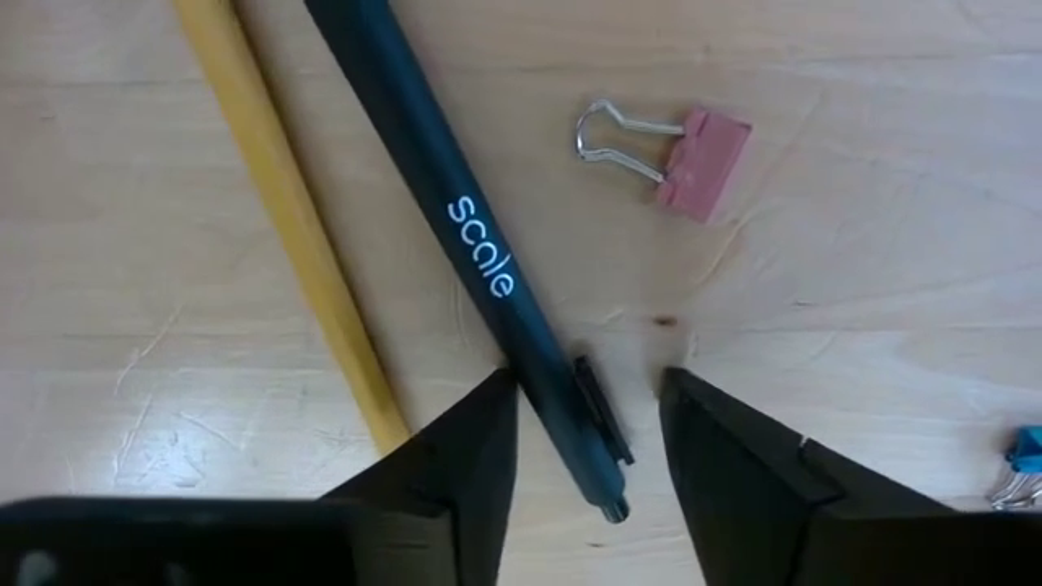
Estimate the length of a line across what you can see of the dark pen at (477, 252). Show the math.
Physical size ≈ 1.0 cm
Opposite edges: (453, 266), (504, 237)
Size in the image = √((504 - 453)² + (266 - 237)²) = 59 px
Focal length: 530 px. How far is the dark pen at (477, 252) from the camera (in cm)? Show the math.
Depth = focal length × physical size / size in the image = 530 × 1.0 / 59 = 9.0 cm
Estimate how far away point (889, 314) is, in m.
0.101
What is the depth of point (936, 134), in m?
0.083
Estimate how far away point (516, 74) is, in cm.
8.1
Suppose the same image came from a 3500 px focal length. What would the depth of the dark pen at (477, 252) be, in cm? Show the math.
Depth = focal length × physical size / size in the image = 3500 × 1.0 / 59 = 59.3 cm
